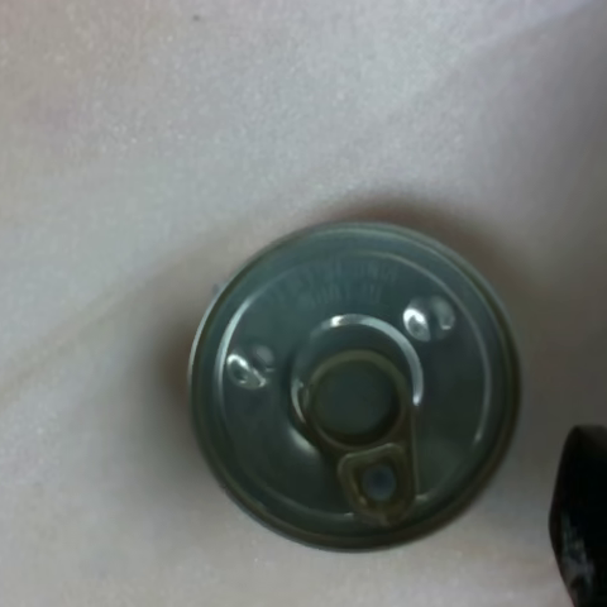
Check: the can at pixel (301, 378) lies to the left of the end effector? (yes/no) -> No
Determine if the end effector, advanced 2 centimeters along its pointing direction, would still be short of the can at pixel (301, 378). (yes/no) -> Yes
